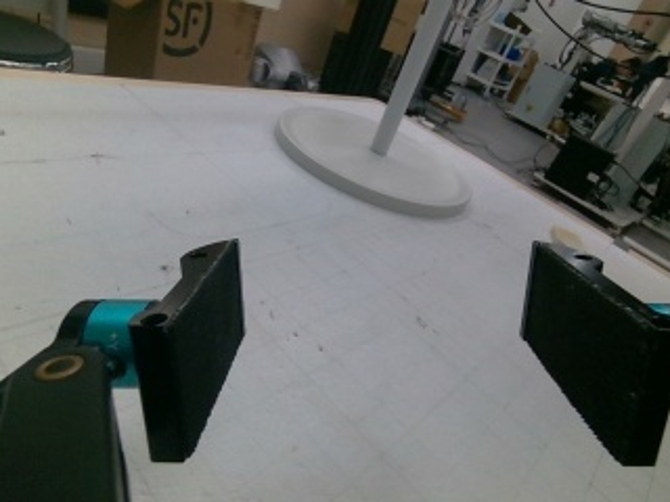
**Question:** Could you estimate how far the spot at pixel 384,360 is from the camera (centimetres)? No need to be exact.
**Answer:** 23 centimetres from the camera.

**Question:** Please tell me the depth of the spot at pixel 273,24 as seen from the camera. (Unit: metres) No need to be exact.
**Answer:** 2.90 metres from the camera.

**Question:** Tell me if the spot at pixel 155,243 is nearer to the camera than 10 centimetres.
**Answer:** No

